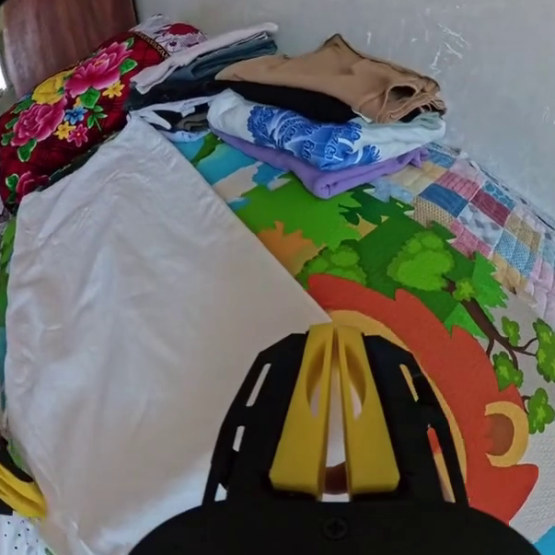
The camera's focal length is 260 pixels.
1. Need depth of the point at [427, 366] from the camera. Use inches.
11.4 in.
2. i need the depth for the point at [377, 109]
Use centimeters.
36.3 cm.
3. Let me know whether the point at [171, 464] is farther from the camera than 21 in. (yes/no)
No.
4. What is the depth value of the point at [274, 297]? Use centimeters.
33.4 cm.
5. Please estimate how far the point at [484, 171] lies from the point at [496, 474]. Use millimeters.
745 mm.
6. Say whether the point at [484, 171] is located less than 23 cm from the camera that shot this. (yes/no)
No.
